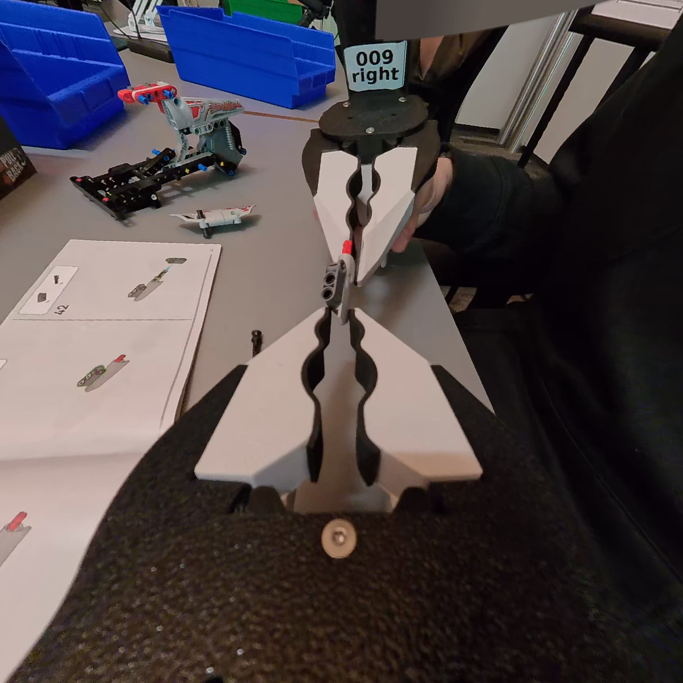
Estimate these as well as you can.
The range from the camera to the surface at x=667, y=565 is 146 mm.
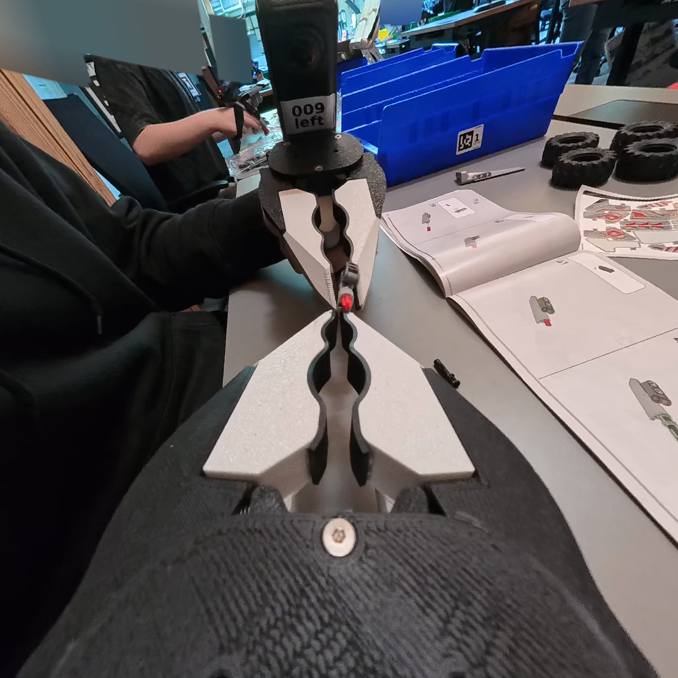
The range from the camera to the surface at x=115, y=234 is 312 mm.
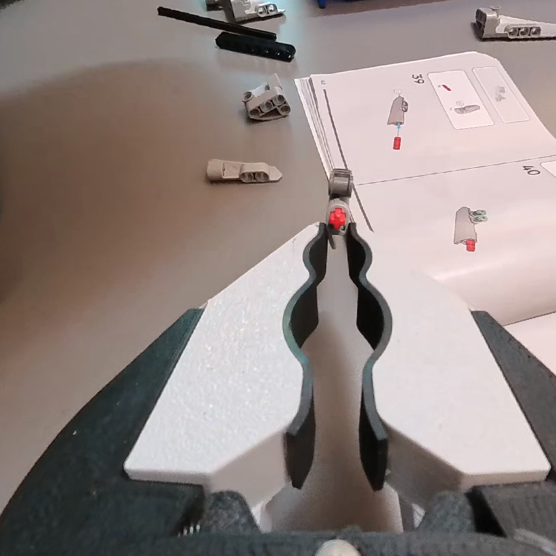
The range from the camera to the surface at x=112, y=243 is 221 mm.
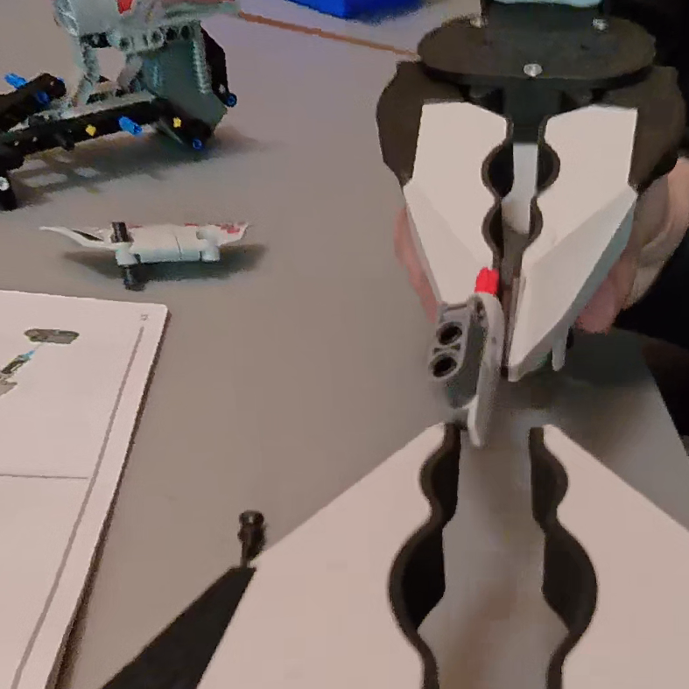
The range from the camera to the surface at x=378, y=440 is 259 mm.
